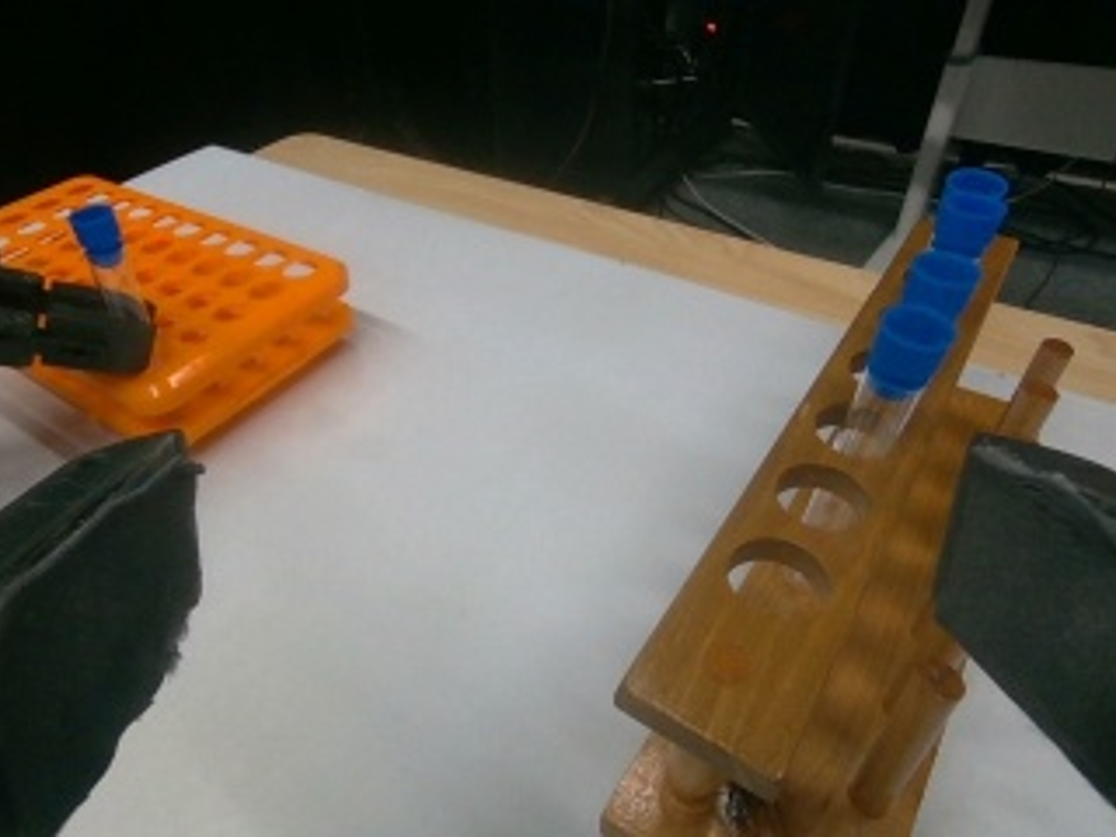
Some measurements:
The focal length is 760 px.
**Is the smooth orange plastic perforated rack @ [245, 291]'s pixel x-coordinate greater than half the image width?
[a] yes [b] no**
b

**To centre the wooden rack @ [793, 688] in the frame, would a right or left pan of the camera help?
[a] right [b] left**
a

